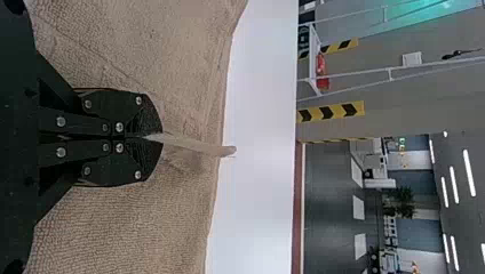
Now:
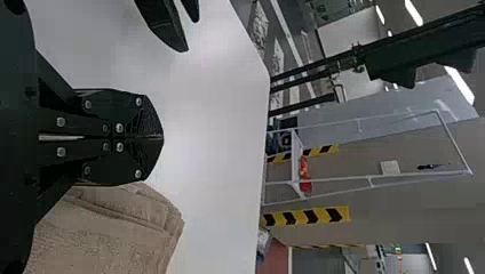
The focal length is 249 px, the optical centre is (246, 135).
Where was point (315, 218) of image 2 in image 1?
[330, 114]
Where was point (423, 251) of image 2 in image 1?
[425, 147]
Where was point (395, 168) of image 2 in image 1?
[417, 59]
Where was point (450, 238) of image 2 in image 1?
[458, 126]
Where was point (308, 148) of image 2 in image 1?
[326, 45]
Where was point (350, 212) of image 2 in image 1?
[364, 106]
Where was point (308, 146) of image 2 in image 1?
[326, 42]
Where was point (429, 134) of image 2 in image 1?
[464, 18]
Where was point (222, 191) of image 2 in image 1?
[268, 55]
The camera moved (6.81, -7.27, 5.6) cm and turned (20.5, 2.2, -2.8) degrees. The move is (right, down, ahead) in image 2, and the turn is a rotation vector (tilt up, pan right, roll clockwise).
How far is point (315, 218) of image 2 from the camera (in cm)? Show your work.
Same point in image 1: (330, 114)
Lens distortion: small
With the camera's turn undone = (330, 114) rotated by (-20.5, -2.2, 2.8) degrees = (321, 209)
Shift in y = 209 − 218 = -9 px, too small to triangulate
Depth by eye ≈ 205.9 cm
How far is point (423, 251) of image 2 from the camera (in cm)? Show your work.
Same point in image 1: (425, 147)
Lens distortion: small
With the camera's turn undone = (425, 147) rotated by (-20.5, -2.2, 2.8) degrees = (423, 250)
Shift in y = 250 − 251 = -1 px, too small to triangulate
Depth by eye ≈ 1012.2 cm
